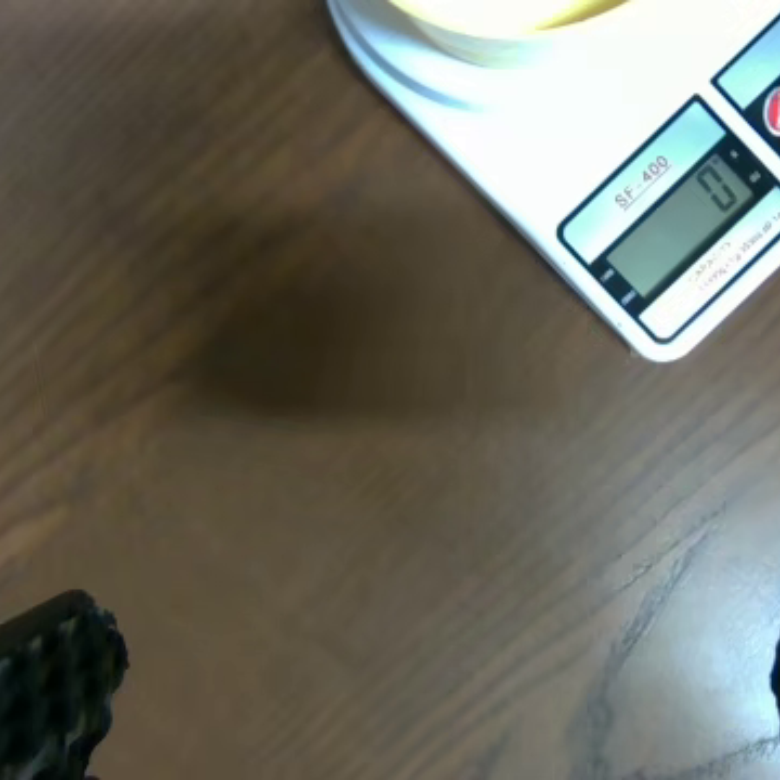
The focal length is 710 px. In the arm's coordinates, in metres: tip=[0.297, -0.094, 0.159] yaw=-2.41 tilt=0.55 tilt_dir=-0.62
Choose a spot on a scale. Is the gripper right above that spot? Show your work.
Scale: at (677, 144)
Where the gripper would land: (509, 519)
Error right in the picture ≈ 0.057 m
Error up in the picture ≈ 0.129 m
Picture right, in the arm's axes = (cos(yaw), sin(yaw)) = (cos(-2.41), sin(-2.41)) = (-0.744, -0.668)
Picture up, in the arm's axes = (-sin(yaw), cos(yaw)) = (0.668, -0.744)
Move = error right * picture right + error up * picture up = 0.057 * (-0.744, -0.668) + 0.129 * (0.668, -0.744) = (0.044, -0.134) m
Target = tip + move = (0.297, -0.094) + (0.044, -0.134) = (0.341, -0.228) m
Length of the move = sqrt(0.044^2 + (-0.134)^2) = 0.141 m
Lined up (within 0.02 m)? 0.141 >= 0.02, so no
